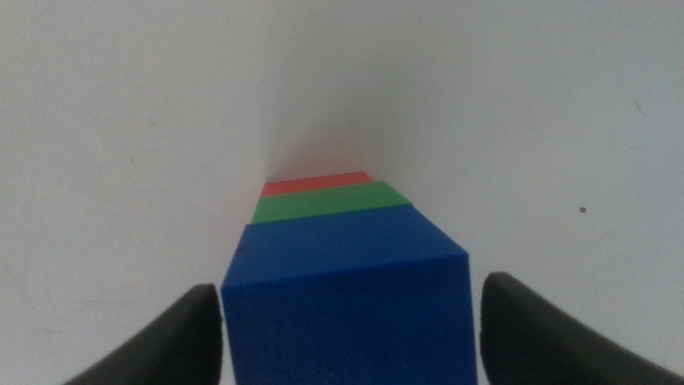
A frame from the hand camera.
1. Which direction along each gripper axis, and how far, to get the fingertips on the blue cube at pixel (347, 299)?
0.002 m to the left, 0.000 m up and 0.008 m forward in the gripper frame.
